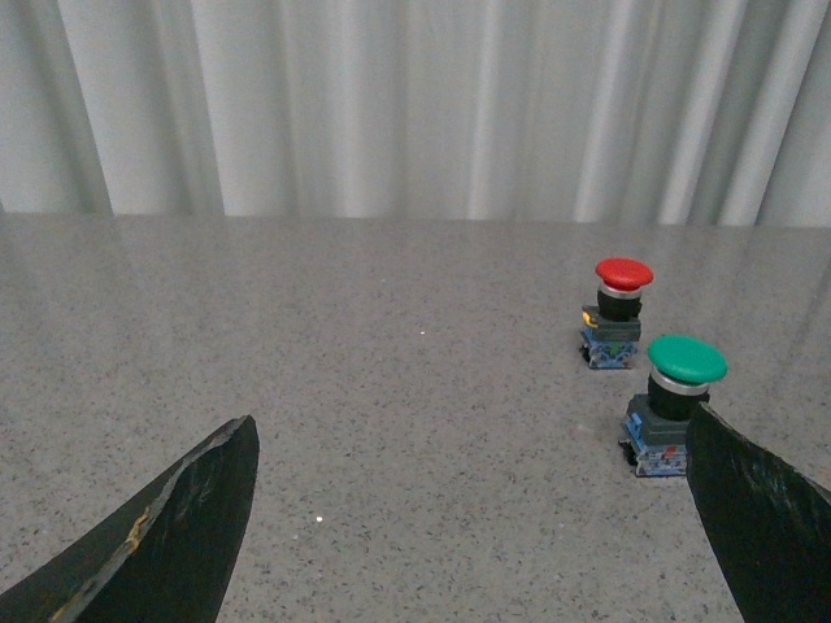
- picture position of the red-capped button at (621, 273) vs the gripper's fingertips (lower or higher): higher
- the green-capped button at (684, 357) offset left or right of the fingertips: 12.8 cm to the right
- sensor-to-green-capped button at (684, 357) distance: 26.3 cm
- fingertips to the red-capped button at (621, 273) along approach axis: 24.2 cm
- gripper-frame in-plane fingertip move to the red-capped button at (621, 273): 13.1 cm to the right; 8.2 cm down
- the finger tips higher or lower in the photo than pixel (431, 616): higher
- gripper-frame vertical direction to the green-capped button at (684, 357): down
